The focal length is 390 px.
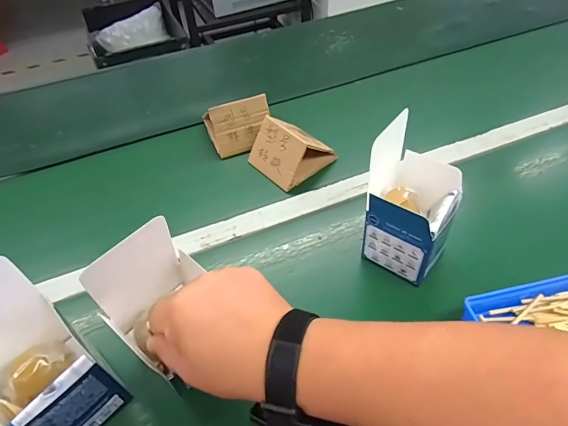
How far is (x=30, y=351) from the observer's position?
358mm

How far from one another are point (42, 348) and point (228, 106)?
0.430m

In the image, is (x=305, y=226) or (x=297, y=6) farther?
(x=297, y=6)

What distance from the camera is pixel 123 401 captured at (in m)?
0.398

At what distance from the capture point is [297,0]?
6.500ft

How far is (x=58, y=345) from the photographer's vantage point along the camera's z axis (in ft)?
1.199

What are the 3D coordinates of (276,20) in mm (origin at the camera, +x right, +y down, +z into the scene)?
(-51, -1267, 2546)

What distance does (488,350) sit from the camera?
21.8 cm

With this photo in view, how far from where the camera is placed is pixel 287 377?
24.9 cm

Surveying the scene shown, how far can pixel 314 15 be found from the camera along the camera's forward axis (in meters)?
2.062

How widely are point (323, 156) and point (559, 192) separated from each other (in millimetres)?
1169

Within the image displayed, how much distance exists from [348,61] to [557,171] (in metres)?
0.928

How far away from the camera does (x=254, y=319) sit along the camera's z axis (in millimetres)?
274

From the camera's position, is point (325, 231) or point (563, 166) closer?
point (325, 231)

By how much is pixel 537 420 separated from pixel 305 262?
335 millimetres

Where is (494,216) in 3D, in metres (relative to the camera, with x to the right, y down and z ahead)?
(0.896, 0.013, 1.640)

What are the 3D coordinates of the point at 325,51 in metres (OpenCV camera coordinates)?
(0.096, -0.369, 0.883)

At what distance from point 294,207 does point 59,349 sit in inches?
13.33

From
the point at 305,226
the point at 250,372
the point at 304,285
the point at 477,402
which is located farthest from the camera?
the point at 305,226

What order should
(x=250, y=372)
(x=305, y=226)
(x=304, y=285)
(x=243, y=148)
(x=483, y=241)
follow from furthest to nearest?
(x=483, y=241) → (x=243, y=148) → (x=305, y=226) → (x=304, y=285) → (x=250, y=372)

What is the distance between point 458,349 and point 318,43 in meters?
0.832

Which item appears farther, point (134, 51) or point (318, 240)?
point (134, 51)

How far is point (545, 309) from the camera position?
1.374 feet
